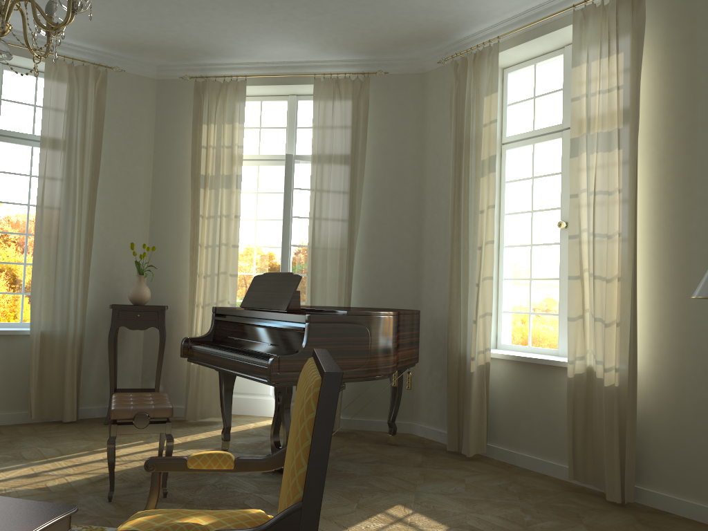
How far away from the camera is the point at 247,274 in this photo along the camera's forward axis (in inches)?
256

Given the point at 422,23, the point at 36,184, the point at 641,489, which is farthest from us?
the point at 36,184

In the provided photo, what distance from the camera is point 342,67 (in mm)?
6084

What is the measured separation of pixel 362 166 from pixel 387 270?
3.39ft

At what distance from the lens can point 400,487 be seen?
4143 millimetres

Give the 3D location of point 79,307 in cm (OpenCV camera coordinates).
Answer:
(-260, 40, 582)

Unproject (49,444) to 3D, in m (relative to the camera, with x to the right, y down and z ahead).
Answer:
(-2.45, 1.44, 4.93)

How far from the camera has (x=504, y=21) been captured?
5063 millimetres

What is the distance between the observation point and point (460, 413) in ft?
16.9

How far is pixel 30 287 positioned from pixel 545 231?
16.0ft

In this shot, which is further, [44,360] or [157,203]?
[157,203]

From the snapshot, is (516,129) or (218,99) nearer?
(516,129)

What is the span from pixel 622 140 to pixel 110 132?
187 inches

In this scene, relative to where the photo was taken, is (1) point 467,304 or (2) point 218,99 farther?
(2) point 218,99

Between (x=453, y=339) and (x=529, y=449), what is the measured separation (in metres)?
1.05

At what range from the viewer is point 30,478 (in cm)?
405

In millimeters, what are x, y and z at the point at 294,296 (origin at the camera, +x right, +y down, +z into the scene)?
(-407, 214, 4178)

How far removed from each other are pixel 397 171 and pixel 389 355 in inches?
93.7

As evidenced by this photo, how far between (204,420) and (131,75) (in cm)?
359

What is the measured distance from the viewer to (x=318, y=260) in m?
5.84

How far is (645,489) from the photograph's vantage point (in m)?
3.97

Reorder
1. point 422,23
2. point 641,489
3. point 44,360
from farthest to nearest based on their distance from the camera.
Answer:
point 44,360, point 422,23, point 641,489

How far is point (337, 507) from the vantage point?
146 inches
